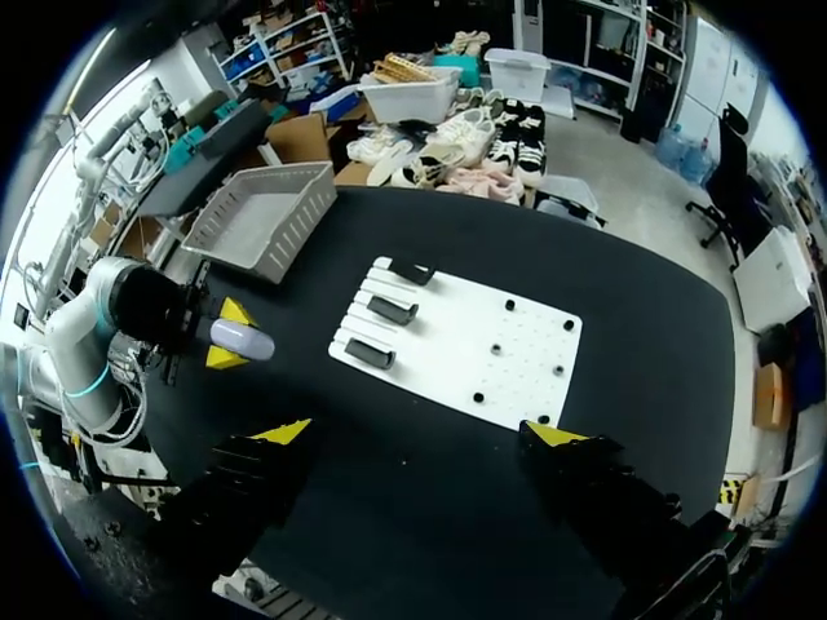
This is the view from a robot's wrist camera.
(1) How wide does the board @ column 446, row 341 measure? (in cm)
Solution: 15.8 cm.
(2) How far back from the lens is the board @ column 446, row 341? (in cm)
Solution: 32.6 cm.
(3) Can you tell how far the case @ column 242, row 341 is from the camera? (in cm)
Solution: 17.0 cm.
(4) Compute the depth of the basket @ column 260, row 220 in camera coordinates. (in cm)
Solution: 50.8 cm.
